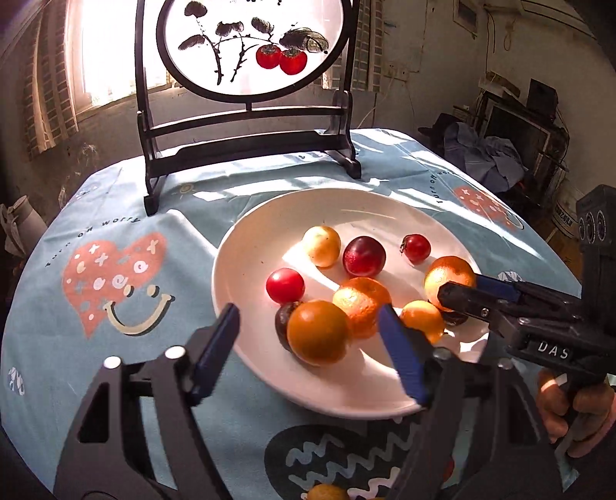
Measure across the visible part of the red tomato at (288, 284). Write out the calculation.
Real size ≈ 3.0 cm
Opposite edges: (266, 289), (303, 281)
Size in pixels = √((303 − 266)² + (289 − 281)²) = 38 px
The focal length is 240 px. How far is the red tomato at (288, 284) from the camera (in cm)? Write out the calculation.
Depth = focal length × real size ÷ size in pixels = 240 × 3.0 ÷ 38 = 18.9 cm
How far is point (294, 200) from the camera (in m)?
0.273
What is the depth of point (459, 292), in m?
0.129
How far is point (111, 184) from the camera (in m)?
0.344
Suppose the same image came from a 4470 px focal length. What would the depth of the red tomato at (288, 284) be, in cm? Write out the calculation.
Depth = focal length × real size ÷ size in pixels = 4470 × 3.0 ÷ 38 = 352.9 cm
